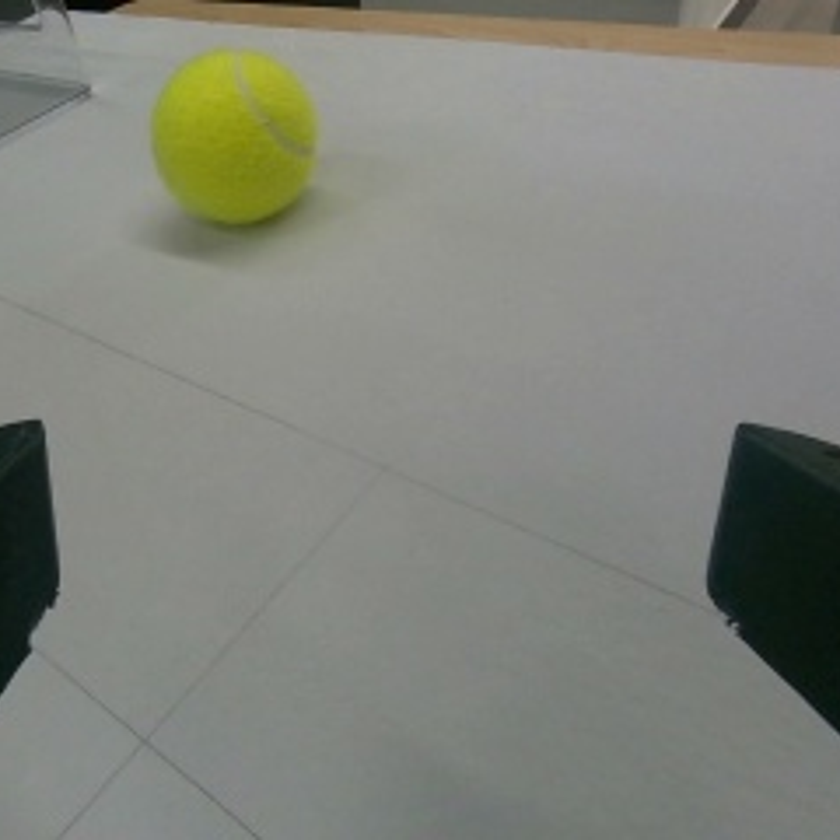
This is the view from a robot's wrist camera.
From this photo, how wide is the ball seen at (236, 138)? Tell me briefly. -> About 2.5 in, judging by the image.
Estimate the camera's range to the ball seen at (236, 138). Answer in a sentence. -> The depth is 11.1 in.
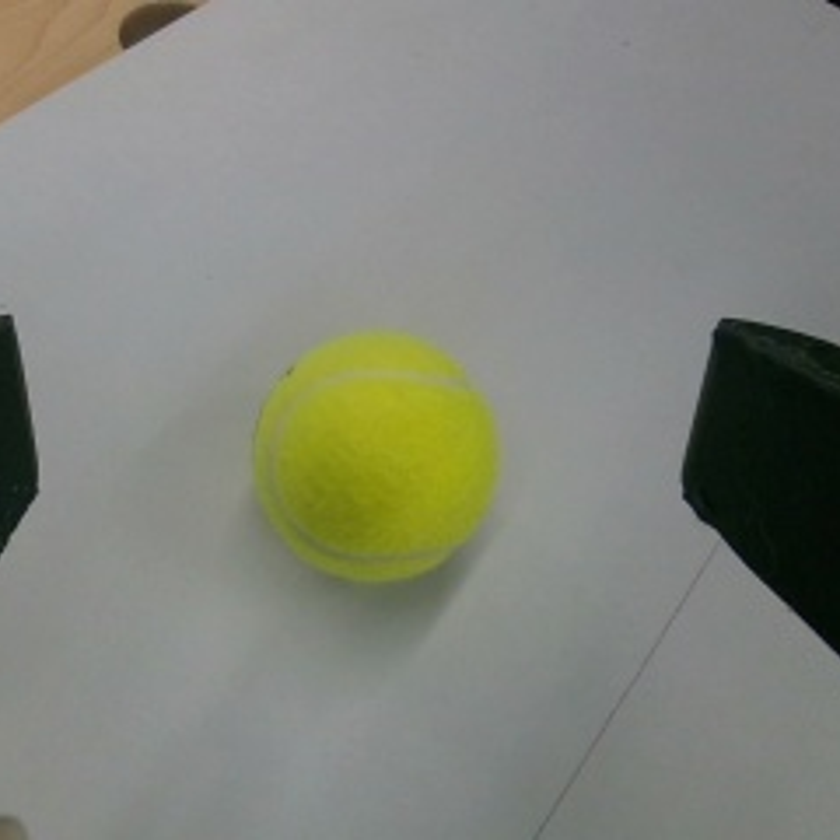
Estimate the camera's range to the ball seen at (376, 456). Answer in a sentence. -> The depth is 7.1 in.
